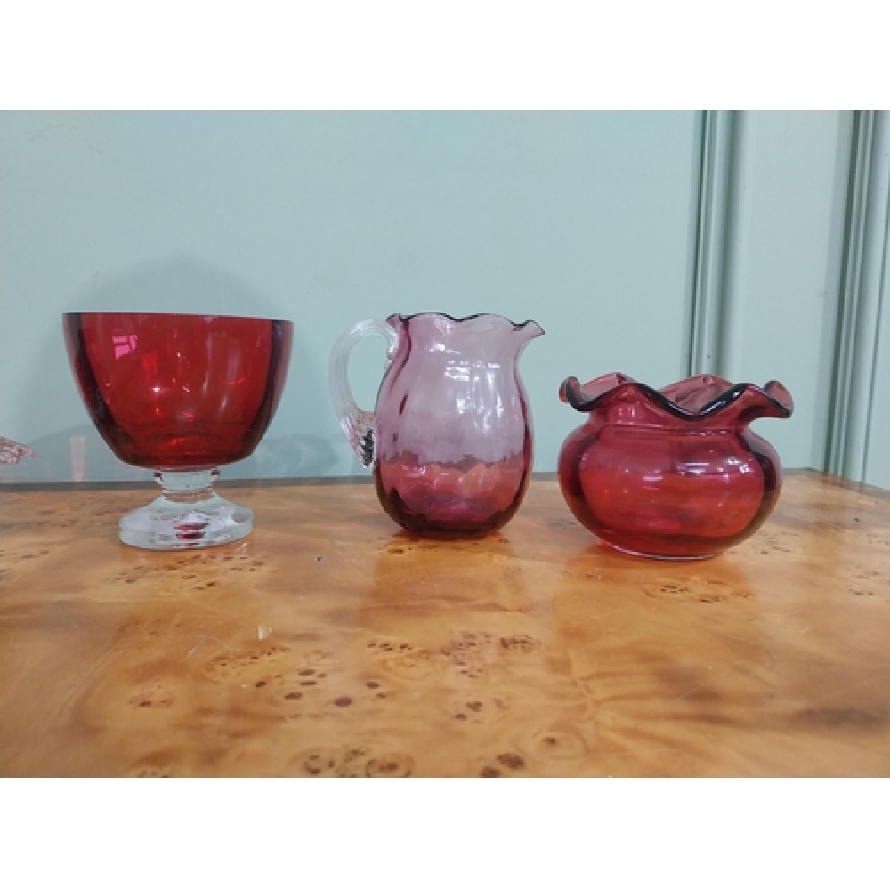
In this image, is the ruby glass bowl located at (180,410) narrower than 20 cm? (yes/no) yes
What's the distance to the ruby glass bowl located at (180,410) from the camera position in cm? roughly 48.2 cm
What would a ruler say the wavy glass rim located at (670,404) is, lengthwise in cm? roughly 10.3 cm
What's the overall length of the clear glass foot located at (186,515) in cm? roughly 6.3 cm
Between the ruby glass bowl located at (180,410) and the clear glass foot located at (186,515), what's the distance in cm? roughly 5.4 cm
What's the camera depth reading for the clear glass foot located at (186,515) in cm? roughly 50.5 cm
